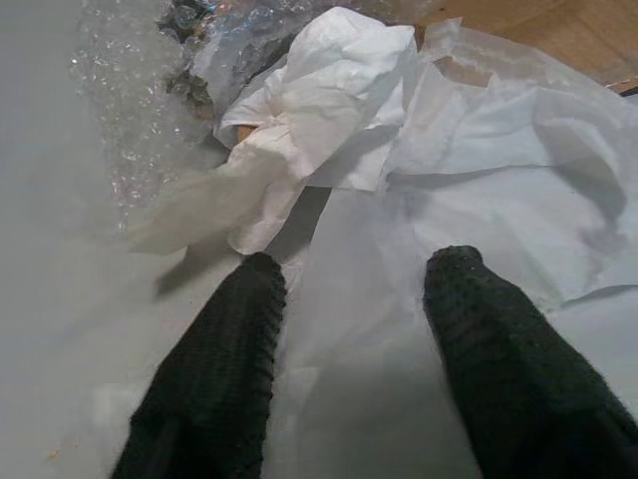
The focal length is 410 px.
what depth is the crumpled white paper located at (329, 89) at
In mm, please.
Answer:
101
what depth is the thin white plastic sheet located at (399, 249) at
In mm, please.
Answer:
111
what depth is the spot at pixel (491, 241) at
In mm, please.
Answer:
110
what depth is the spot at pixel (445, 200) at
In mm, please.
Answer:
118
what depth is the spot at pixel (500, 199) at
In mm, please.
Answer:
114
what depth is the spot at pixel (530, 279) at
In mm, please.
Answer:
100
